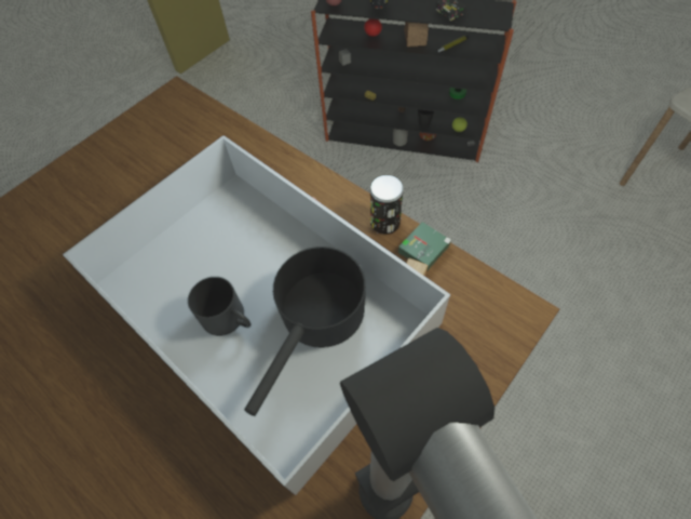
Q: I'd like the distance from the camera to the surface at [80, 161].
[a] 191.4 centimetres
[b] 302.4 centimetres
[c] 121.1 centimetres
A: [c] 121.1 centimetres
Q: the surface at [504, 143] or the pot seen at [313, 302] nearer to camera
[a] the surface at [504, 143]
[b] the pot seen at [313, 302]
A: [b] the pot seen at [313, 302]
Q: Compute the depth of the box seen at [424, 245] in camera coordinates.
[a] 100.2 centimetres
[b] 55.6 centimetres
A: [a] 100.2 centimetres
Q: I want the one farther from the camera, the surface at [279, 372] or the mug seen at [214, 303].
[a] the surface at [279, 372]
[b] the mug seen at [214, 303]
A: [b] the mug seen at [214, 303]
